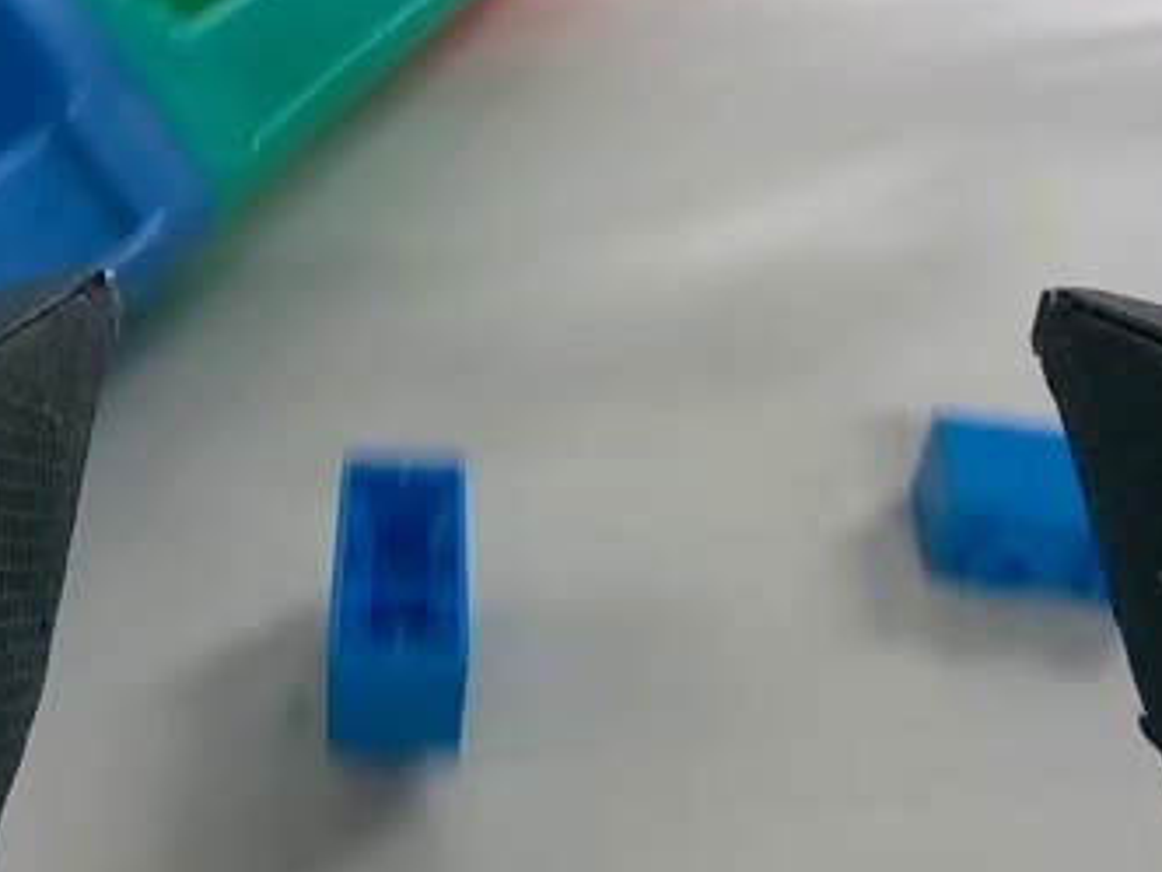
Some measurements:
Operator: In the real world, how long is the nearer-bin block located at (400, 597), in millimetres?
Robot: approximately 37 mm
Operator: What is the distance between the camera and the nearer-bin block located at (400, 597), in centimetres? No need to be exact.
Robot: approximately 16 cm
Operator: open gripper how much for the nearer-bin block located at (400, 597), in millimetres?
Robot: approximately 17 mm
